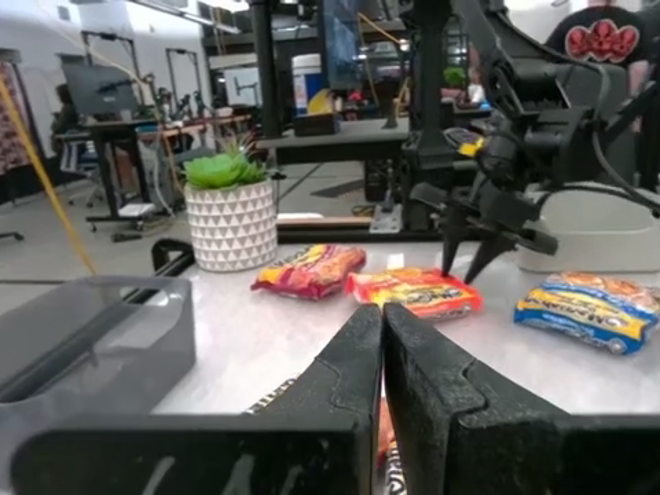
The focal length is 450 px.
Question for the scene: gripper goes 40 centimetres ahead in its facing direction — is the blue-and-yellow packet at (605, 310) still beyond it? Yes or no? no
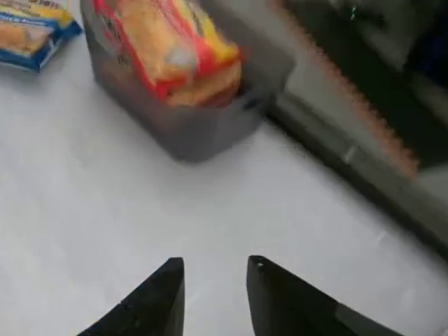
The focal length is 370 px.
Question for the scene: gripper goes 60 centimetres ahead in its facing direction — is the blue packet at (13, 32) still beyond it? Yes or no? no
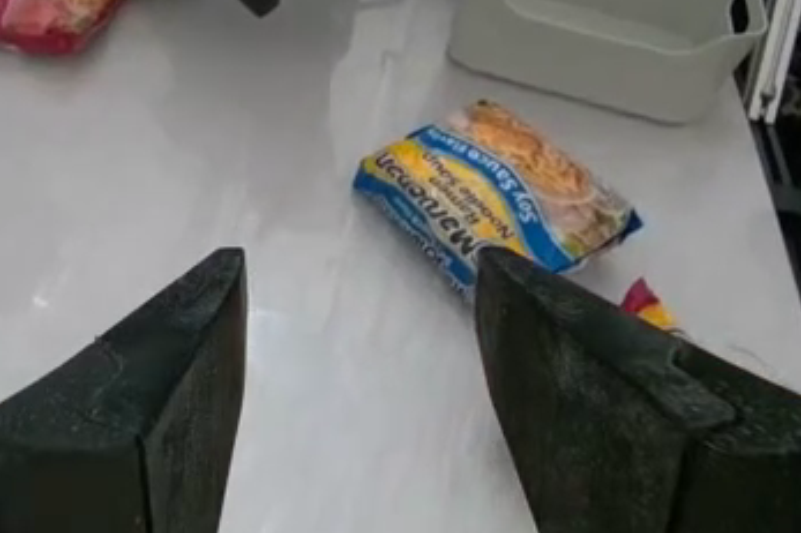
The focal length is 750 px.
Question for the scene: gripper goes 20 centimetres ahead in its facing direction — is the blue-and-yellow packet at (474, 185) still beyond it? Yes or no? yes
